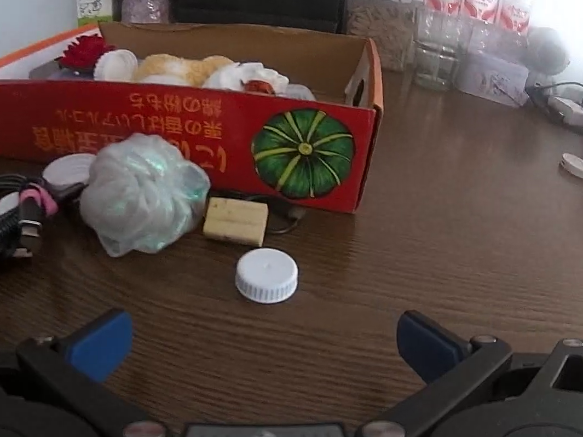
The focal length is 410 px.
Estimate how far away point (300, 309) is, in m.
0.191
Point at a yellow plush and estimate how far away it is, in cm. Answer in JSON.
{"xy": [159, 64], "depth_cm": 31.2}
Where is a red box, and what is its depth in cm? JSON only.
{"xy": [302, 150], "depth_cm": 23.3}
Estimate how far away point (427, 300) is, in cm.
19.8
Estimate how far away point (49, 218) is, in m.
0.235
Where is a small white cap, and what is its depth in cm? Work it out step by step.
Pixel: (265, 271)
Edges: (235, 273), (297, 278)
Apparent size = sqrt((297 - 235)^2 + (278 - 273)^2) = 62 px
Physical size ≈ 3.0 cm
Depth = focal length * physical size / apparent size = 410 * 3.0 / 62 = 19.8 cm
